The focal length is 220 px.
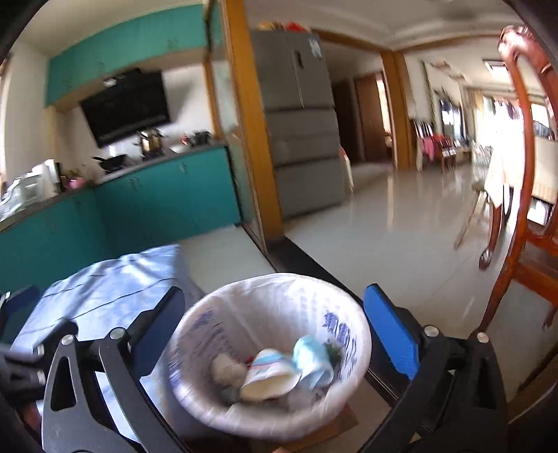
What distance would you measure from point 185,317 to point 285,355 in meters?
0.17

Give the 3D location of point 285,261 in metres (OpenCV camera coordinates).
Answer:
(0.054, 0.216, 1.319)

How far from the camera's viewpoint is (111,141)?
162.5 cm

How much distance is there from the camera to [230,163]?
1797 millimetres

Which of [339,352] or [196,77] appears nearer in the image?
[339,352]

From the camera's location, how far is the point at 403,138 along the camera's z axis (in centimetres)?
325.8

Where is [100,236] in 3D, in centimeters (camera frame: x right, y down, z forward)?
(-147.7, 8.9, 135.8)

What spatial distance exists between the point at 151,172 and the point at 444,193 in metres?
3.12

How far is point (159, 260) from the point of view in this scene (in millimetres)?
485

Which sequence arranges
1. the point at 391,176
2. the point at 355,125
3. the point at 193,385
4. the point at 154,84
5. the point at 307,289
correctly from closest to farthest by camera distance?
the point at 193,385, the point at 307,289, the point at 154,84, the point at 391,176, the point at 355,125

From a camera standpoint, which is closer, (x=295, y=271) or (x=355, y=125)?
(x=295, y=271)

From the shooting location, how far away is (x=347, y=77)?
3711 millimetres

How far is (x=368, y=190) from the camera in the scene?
2.49 m

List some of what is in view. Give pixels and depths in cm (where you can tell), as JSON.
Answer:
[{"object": "white paper cup", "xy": [269, 380], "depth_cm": 24.4}, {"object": "grey crumpled wad", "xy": [227, 369], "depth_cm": 28.7}, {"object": "white printed bag", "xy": [279, 282], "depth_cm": 38.6}, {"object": "grey fridge", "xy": [303, 132], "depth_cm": 175.0}, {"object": "light-blue wrapper", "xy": [310, 355], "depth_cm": 26.4}, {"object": "red-brown wooden chair", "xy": [523, 194]}]

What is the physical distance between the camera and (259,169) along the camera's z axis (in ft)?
4.56

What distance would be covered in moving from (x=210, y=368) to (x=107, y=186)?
1.83m

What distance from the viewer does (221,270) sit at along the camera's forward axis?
1.34 m

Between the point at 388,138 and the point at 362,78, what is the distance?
1.58 metres
